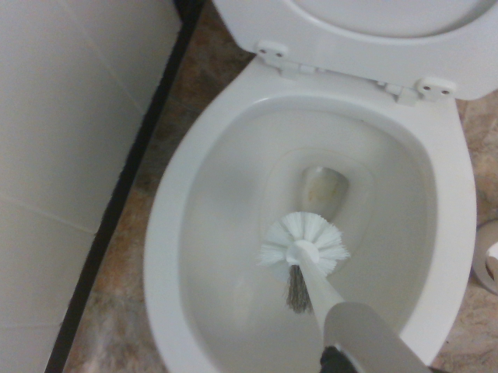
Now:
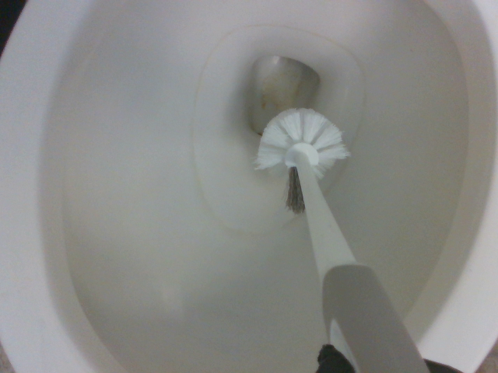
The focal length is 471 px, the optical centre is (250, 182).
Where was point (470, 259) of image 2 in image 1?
[421, 292]
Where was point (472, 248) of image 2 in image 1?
[423, 286]
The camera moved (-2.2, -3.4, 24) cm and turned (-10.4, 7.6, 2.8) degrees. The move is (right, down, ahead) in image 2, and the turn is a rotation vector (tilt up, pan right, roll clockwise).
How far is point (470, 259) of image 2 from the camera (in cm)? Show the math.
Same point in image 1: (421, 292)
Lens distortion: small
Corrected for the turn = (421, 292) rotated by (10.4, -7.6, -2.8) degrees = (353, 196)
Shift in x = 353 - 470 = -117 px
Pixels from centre = 353 - 250 = 103 px
Depth = (focal length * move right - pixels from centre * move ahead) / shift = (471 * (-2.2) - 103 * 24) / (-117) = (-1036.2 - 2472) / (-117) = -3508.2 / (-117) = 30.0 cm
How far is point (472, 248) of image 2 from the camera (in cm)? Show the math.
Same point in image 1: (423, 286)
Lens distortion: small
Corrected for the turn = (423, 286) rotated by (10.4, -7.6, -2.8) degrees = (355, 190)
Shift in x = 355 - 472 = -117 px
Pixels from centre = 355 - 250 = 105 px
Depth = (focal length * move right - pixels from centre * move ahead) / shift = (471 * (-2.2) - 105 * 24) / (-117) = (-1036.2 - 2520) / (-117) = -3556.2 / (-117) = 30.4 cm
